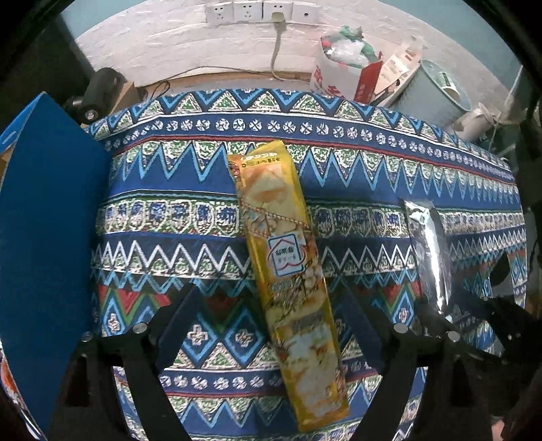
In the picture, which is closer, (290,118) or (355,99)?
(290,118)

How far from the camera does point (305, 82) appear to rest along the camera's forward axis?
628 mm

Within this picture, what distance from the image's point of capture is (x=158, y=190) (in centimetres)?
13.8

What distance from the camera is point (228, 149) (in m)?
0.154

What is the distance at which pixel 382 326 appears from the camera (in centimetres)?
7.1

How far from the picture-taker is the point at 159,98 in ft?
0.492

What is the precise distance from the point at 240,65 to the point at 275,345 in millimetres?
806

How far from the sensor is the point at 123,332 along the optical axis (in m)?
0.113

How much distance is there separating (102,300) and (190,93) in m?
0.195

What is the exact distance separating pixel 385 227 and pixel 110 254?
229mm

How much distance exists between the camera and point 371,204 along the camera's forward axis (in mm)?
163

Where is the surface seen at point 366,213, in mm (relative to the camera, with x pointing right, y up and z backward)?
(82, 13, -162)

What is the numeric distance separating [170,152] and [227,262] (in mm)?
98

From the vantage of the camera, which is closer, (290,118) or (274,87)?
(290,118)

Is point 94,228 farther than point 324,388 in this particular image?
Yes

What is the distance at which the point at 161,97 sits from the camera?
150 mm

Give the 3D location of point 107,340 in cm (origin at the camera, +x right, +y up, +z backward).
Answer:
(-6.8, -4.7, -5.7)

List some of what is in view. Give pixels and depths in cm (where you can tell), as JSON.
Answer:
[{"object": "stuffed white bag", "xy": [338, 68], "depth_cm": 38.4}, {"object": "long yellow snack pack", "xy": [288, 277], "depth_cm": 11.8}, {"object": "blue box", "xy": [47, 221]}, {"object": "pale bin", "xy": [437, 91]}, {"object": "blue zigzag-patterned cloth", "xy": [372, 169], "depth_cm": 16.5}]
